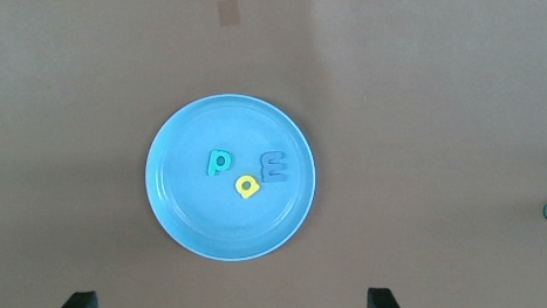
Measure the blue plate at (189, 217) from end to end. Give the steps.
Real size ≈ 19.9 cm
Endpoints: (145, 177), (315, 177)
Size in the image = 315 - 145 = 170 px
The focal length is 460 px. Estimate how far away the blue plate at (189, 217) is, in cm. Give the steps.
Distance from the camera = focal length × real size / size in the image = 460 × 19.9 / 170 = 53.8 cm
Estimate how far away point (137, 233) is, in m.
0.562
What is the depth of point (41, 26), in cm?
54.0
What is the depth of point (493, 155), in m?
0.545
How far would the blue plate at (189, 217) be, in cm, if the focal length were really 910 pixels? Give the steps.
Distance from the camera = focal length × real size / size in the image = 910 × 19.9 / 170 = 106.5 cm
